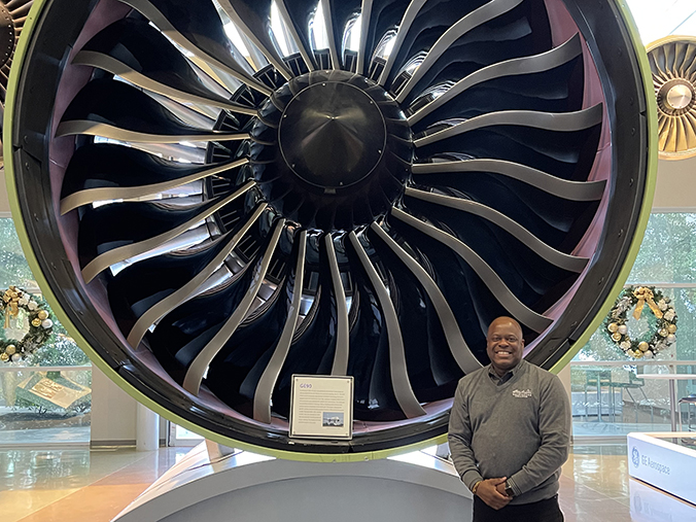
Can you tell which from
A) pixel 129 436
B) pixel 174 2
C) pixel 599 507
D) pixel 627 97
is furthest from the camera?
pixel 129 436

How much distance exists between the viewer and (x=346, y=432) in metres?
1.82

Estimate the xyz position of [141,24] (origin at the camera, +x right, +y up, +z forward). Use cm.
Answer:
(-68, 78, 207)

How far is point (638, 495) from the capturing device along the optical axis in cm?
563

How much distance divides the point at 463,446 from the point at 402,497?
11.7 inches

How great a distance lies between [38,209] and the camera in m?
1.72

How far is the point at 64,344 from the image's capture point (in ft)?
30.5

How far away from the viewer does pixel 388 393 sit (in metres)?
2.14

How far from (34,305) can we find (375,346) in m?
7.23

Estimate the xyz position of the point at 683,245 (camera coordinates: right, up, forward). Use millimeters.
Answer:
(5124, 236, 9765)

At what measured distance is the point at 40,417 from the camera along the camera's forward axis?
9116 mm

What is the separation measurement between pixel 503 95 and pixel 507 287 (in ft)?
2.32

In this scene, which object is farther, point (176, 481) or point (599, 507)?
point (599, 507)

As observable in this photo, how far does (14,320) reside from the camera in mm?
9048

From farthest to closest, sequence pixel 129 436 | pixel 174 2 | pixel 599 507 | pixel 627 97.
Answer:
pixel 129 436
pixel 599 507
pixel 174 2
pixel 627 97

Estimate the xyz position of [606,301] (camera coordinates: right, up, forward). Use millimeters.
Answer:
(693, -108, 1707)

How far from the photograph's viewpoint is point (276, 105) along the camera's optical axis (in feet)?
7.07

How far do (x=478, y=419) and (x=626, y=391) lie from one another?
8408mm

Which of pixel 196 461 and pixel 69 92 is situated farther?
pixel 196 461

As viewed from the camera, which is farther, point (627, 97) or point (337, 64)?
point (337, 64)

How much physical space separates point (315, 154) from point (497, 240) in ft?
2.40

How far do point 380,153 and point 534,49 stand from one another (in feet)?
2.03

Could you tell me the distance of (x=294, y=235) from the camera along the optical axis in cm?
237
